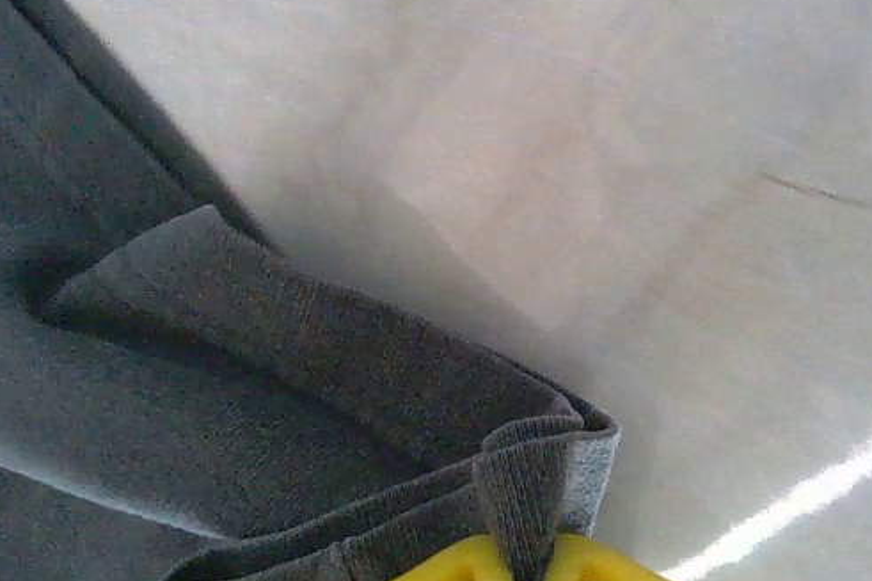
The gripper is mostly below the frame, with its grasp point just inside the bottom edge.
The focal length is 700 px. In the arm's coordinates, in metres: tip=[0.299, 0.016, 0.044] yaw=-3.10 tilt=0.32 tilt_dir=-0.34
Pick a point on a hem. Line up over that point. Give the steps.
Hem: pixel (535, 484)
Going straight down, the gripper lands at: (584, 450)
Error right in the picture: about 0.001 m
Error up in the picture: about 0.013 m (measured in the arm's xy plane; from this camera angle, the point appears below the landing spot)
Picture right, in the arm's axes = (cos(yaw), sin(yaw)) = (cos(-3.10), sin(-3.10)) = (-0.999, -0.042)
Picture up, in the arm's axes = (-sin(yaw), cos(yaw)) = (0.042, -0.999)
Move = error right * picture right + error up * picture up = 0.001 * (-0.999, -0.042) + 0.013 * (0.042, -0.999) = (0.000, -0.013) m
Target = tip + move = (0.299, 0.016) + (0.000, -0.013) = (0.299, 0.003) m
Length of the move = sqrt(0.000^2 + (-0.013)^2) = 0.013 m
Lined up to begin with (within 0.02 m)? 0.013 < 0.02, so yes
